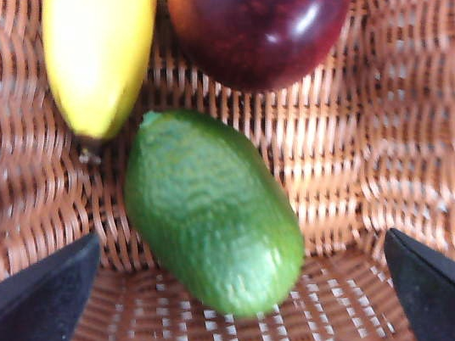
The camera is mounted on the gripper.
Prompt: Say the yellow banana is blown leftward. Does it drift toward the edge or the middle of the image?
A: the middle B: the edge
Response: B

Prompt: Which vertical rule-of-thirds line is the yellow banana nearer to: right or left?
A: right B: left
Response: B

